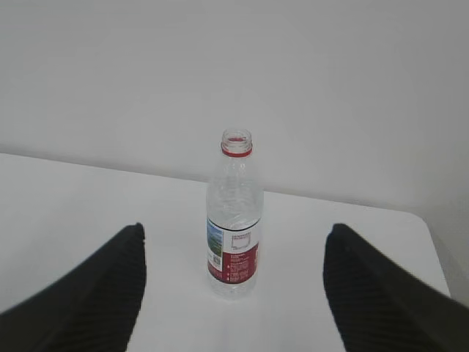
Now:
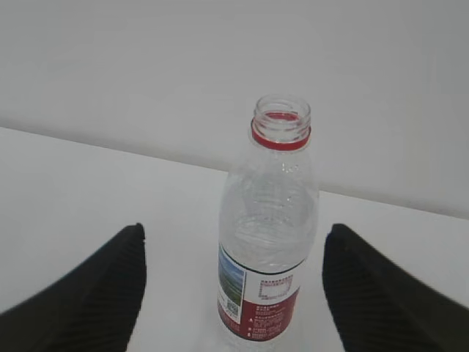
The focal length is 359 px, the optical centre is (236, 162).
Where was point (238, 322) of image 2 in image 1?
[220, 270]
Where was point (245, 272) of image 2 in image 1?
[222, 231]
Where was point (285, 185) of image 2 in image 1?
[241, 177]
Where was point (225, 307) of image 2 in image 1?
[212, 261]
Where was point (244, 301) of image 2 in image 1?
[223, 253]
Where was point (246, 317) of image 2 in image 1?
[225, 264]
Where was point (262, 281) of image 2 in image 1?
[233, 236]
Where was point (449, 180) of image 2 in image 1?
[368, 179]
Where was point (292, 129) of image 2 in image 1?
[242, 145]
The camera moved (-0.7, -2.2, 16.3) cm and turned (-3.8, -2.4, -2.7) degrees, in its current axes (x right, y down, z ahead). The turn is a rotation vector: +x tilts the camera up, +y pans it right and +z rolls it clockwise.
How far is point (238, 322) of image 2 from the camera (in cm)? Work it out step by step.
Match in image 1: (220, 270)
Lens distortion: small
Corrected for the turn = (220, 270) rotated by (3.8, 2.4, 2.7) degrees = (231, 244)
Shift in y = 244 - 322 = -78 px
Pixels from centre = 244 - 162 = 82 px
Depth = (focal length * move down - pixels from centre * move ahead) / shift = (359 * (-2.2) - 82 * 16.3) / (-78) = (-789.8 - 1336.6) / (-78) = -2126.4 / (-78) = 27.3 cm
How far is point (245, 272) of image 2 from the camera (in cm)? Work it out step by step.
Match in image 1: (222, 231)
Lens distortion: small
Corrected for the turn = (222, 231) rotated by (3.8, 2.4, 2.7) degrees = (234, 206)
Shift in y = 206 - 272 = -66 px
Pixels from centre = 206 - 162 = 44 px
Depth = (focal length * move down - pixels from centre * move ahead) / shift = (359 * (-2.2) - 44 * 16.3) / (-66) = (-789.8 - 717.2) / (-66) = -1507 / (-66) = 22.8 cm
